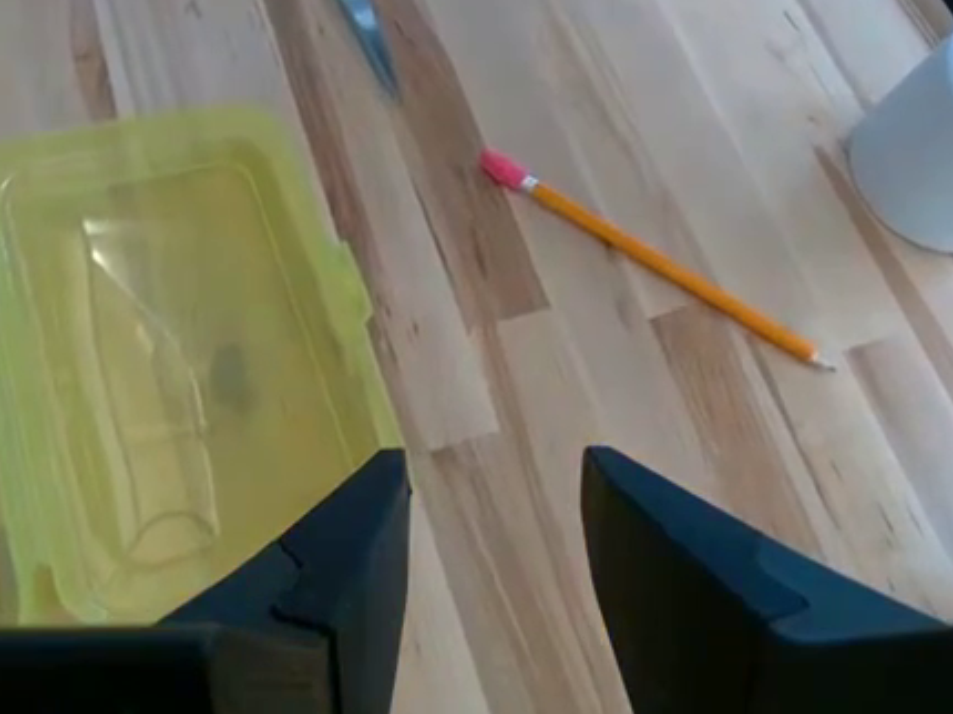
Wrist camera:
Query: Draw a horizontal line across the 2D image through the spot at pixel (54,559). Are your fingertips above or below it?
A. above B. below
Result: A
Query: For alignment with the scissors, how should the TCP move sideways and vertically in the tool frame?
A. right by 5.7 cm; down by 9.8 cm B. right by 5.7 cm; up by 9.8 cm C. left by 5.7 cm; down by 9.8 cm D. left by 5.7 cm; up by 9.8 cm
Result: D
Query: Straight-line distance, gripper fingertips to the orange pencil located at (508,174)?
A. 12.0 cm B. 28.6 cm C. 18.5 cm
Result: B
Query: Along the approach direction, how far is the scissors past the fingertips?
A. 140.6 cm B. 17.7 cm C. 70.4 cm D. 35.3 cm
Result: D
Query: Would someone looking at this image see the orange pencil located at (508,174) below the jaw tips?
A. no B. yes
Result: A
